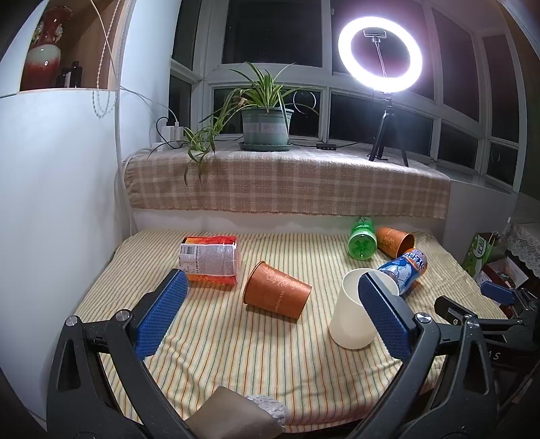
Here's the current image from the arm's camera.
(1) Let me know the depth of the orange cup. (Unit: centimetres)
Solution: 26.6
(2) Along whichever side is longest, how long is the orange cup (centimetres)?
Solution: 8.5
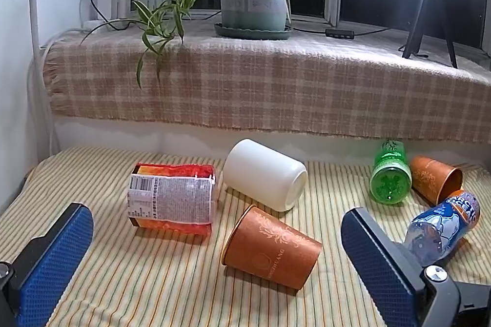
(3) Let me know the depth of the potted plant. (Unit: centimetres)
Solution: 49.1
